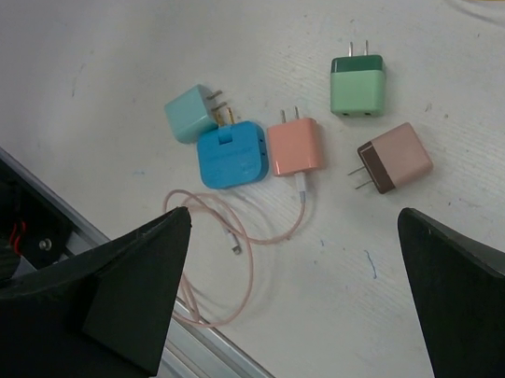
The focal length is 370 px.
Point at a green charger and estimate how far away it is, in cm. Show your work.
Position in the image: (357, 86)
Edge pixels: (358, 55), (358, 116)
Apparent size = 116 - 55 = 61 px
True size ≈ 4.7 cm
Depth = focal length · true size / apparent size = 370 · 4.7 / 61 = 28.5 cm
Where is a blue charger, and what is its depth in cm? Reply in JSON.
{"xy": [231, 158], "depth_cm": 33.3}
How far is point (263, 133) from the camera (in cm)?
34.0
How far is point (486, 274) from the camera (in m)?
0.08
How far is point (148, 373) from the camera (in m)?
0.11
